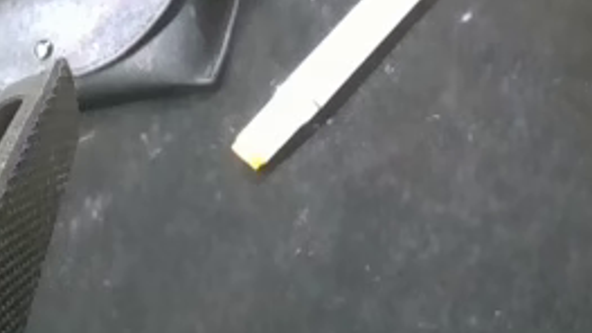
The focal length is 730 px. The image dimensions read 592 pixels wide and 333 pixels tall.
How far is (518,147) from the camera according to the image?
0.857 feet

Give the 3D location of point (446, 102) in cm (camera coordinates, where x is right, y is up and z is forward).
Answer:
(5.8, 2.5, 28.1)

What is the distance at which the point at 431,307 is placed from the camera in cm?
25.0

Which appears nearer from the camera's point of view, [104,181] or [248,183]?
[248,183]

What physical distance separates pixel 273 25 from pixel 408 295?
14.5cm

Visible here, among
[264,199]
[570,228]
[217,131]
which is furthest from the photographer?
[217,131]

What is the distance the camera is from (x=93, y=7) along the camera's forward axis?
34.3 centimetres

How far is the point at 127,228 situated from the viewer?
1.051 feet

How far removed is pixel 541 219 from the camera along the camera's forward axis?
24.7 cm

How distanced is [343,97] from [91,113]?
5.33 inches

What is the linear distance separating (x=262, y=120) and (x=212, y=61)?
52 mm

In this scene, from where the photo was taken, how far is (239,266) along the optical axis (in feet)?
0.946

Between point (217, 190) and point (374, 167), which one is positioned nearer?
point (374, 167)

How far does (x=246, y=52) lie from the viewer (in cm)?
33.6

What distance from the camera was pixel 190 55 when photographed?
1.096ft

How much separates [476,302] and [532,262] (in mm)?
23

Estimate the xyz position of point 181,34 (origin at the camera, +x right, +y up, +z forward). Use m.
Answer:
(-0.053, 0.061, 0.332)

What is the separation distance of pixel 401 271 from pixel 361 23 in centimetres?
10.7

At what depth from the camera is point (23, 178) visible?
0.102 m

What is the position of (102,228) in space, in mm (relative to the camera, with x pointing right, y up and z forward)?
(-86, -27, 326)

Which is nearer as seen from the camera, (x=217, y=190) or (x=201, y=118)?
(x=217, y=190)

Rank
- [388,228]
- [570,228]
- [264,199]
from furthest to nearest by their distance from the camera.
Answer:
[264,199] > [388,228] > [570,228]

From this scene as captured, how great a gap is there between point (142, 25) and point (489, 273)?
0.616 ft
